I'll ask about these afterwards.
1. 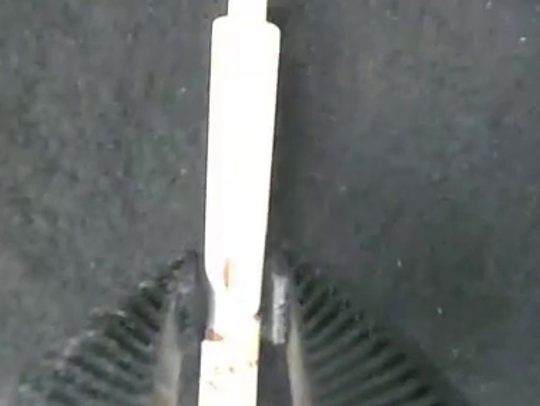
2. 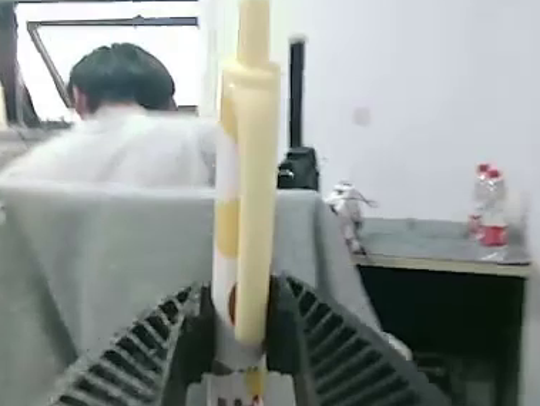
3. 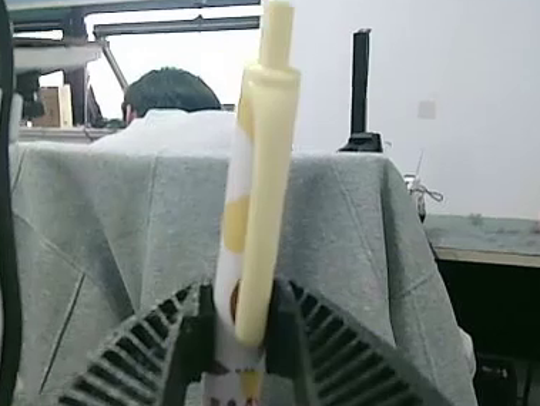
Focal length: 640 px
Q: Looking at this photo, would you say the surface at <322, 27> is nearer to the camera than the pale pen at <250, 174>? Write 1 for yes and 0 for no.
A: 0
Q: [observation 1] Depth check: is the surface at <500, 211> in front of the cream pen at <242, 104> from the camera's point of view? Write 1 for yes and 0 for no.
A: 0
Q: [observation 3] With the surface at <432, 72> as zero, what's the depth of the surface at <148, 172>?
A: -124.0 centimeters
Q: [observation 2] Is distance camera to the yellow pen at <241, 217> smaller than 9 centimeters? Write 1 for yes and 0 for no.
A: 0
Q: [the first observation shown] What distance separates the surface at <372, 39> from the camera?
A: 12.1 centimeters
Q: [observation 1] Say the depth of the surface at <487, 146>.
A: 12.7 centimeters
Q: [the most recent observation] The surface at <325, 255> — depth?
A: 56.7 centimeters
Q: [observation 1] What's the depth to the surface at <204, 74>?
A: 12.3 centimeters
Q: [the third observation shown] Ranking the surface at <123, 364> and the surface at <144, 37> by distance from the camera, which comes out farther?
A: the surface at <144, 37>
